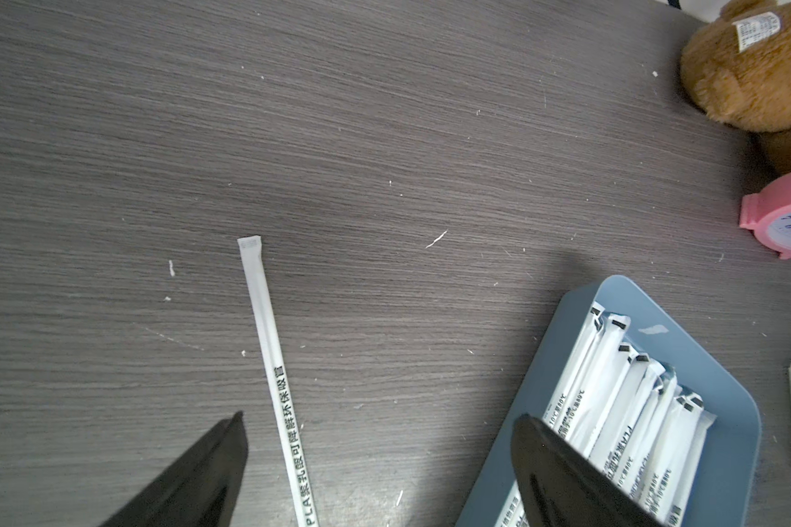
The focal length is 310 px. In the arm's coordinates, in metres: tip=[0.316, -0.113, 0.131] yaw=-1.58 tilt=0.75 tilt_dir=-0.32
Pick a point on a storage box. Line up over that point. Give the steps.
Storage box: pixel (729, 427)
Where the gripper would land: (324, 388)
Error right in the picture ≈ 0.341 m
Error up in the picture ≈ -0.038 m
Picture right, in the arm's axes = (cos(yaw), sin(yaw)) = (cos(-1.58), sin(-1.58)) = (-0.009, -1.000)
Picture up, in the arm's axes = (-sin(yaw), cos(yaw)) = (1.000, -0.009)
Move = error right × picture right + error up × picture up = 0.341 × (-0.009, -1.000) + (-0.038) × (1.000, -0.009) = (-0.041, -0.341) m
Goal = tip + move = (0.316, -0.113) + (-0.041, -0.341) = (0.275, -0.454) m
Distance to move = √((-0.041)² + (-0.341)²) = 0.343 m
Lined up to begin with (within 0.02 m)? 0.343 ≥ 0.02, so no
